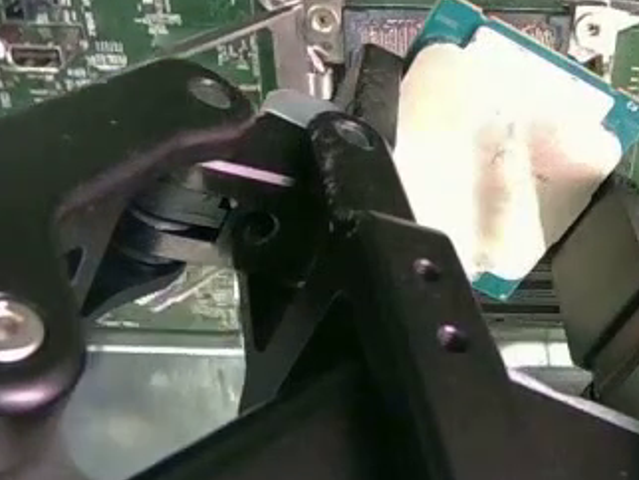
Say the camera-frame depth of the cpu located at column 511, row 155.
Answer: 14.0 cm
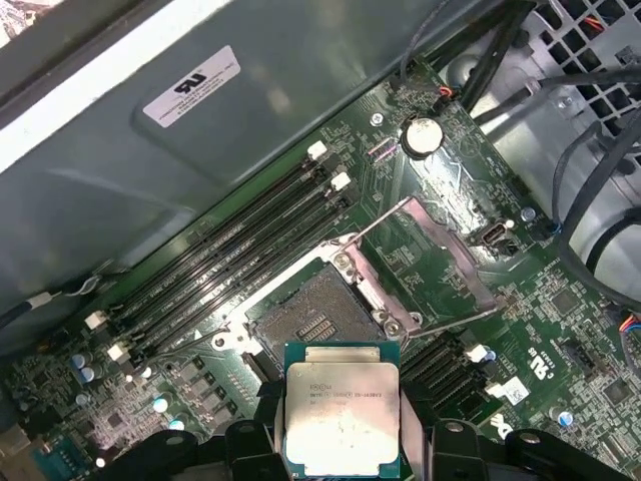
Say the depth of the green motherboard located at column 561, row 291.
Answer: 22.4 cm
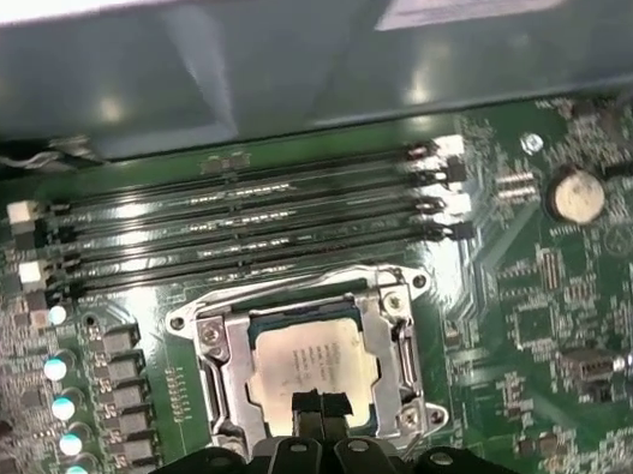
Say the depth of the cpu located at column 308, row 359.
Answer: 17.8 cm
